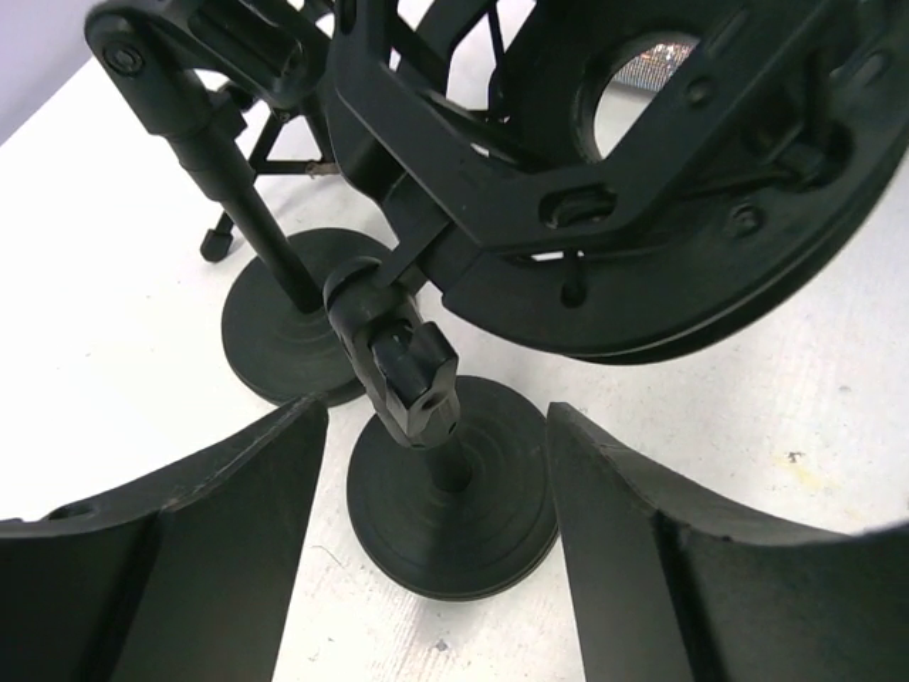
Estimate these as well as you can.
The black stand at 452,519 — how far ahead of the fingertips along the approach axis?
Answer: 23 mm.
